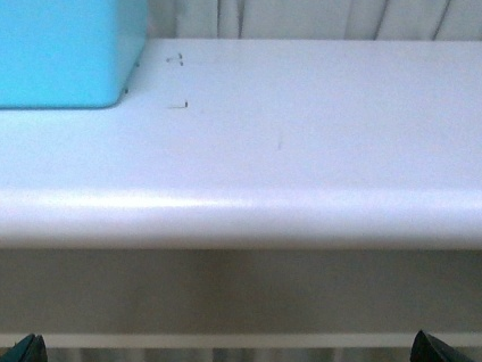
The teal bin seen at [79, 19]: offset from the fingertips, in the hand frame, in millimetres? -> left 72 mm; up 49 mm; forward 235 mm
